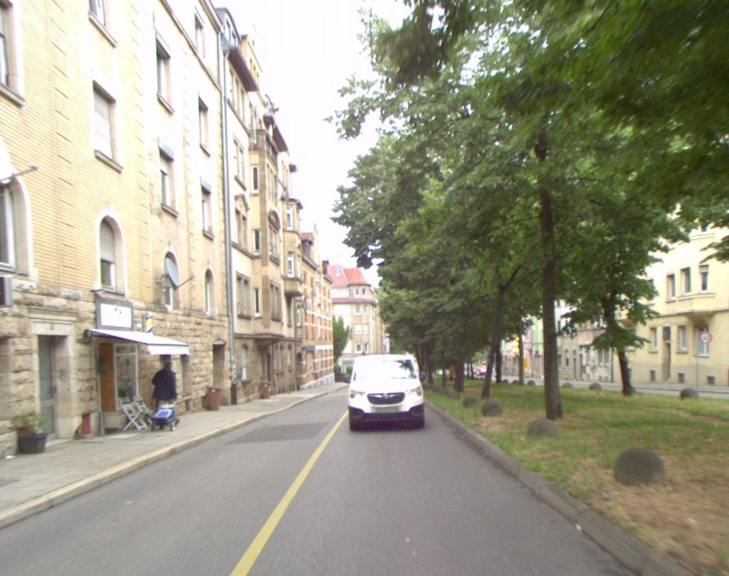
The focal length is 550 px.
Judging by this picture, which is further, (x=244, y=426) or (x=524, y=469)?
(x=244, y=426)

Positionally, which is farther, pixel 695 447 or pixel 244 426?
pixel 244 426

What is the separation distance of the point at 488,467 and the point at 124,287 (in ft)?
35.7

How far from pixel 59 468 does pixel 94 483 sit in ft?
5.69

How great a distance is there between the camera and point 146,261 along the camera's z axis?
1631cm

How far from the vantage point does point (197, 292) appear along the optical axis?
2038cm

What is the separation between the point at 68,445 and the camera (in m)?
10.8

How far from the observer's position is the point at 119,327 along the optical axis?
1403 cm

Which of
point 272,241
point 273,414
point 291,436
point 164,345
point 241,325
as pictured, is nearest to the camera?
point 291,436

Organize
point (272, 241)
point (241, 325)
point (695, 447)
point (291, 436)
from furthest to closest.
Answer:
point (272, 241) > point (241, 325) > point (291, 436) > point (695, 447)

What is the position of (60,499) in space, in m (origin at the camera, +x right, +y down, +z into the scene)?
(-3.95, 2.74, 6.92)

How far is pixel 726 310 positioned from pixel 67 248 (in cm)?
3092

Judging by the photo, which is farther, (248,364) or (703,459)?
(248,364)

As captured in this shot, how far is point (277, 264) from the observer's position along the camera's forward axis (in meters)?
30.7

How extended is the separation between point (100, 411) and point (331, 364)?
4711 centimetres

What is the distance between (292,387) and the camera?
36.6 meters

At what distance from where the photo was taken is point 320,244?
2197 inches

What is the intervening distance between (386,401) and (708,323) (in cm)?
2633

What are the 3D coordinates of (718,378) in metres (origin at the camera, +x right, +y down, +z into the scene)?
(19.42, 5.01, 29.85)

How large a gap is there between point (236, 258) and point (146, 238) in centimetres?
923

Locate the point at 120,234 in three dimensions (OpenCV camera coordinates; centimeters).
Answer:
(-636, -133, 1486)

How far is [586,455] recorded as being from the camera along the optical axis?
7.67 metres

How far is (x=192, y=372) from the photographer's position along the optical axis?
63.5 ft
